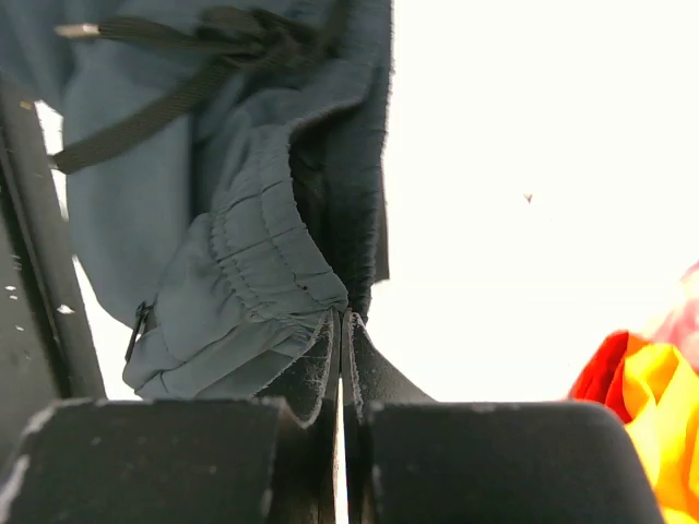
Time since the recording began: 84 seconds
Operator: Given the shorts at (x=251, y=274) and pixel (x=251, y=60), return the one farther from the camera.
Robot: Pixel (x=251, y=60), I'd say.
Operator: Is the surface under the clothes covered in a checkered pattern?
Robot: No, the surface looks plain white.
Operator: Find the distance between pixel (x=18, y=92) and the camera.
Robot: It's 21.8 cm away.
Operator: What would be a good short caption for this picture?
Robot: Gripper pinching a dark drawstring garment
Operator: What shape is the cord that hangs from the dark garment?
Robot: Long, flat and narrow
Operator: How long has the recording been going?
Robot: 84 seconds
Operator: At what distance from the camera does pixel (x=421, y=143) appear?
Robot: It's 28.6 cm away.
